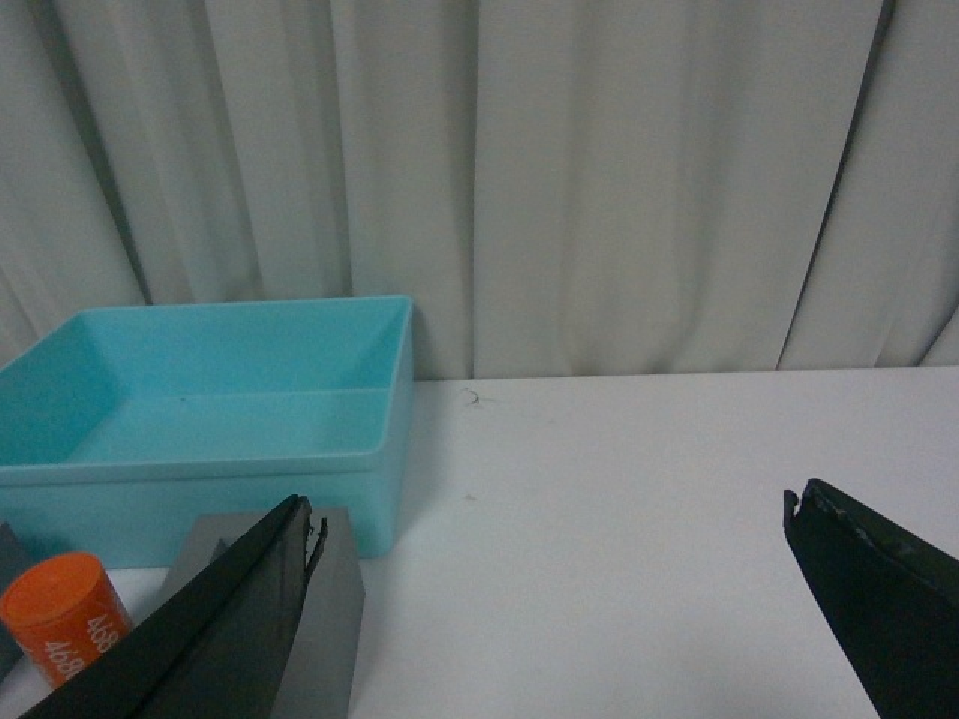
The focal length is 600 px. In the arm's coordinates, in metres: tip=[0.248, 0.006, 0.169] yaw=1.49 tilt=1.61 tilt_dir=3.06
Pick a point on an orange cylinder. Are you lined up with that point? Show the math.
Orange cylinder: pixel (62, 610)
Going straight down, the gripper lands: below the image
Gap right in the image ≈ -0.226 m
Gap up in the image ≈ 0.128 m
Image right, in the arm's axes = (cos(yaw), sin(yaw)) = (cos(1.49), sin(1.49)) = (0.081, 0.997)
Image up, in the arm's axes = (-sin(yaw), cos(yaw)) = (-0.997, 0.081)
Move = gap right * image right + gap up * image up = -0.226 * (0.081, 0.997) + 0.128 * (-0.997, 0.081) = (-0.146, -0.215) m
Goal = tip + move = (0.248, 0.006) + (-0.146, -0.215) = (0.102, -0.209) m
Distance to move = sqrt((-0.146)^2 + (-0.215)^2) = 0.260 m
Lined up (within 0.02 m)? 0.260 >= 0.02, so no
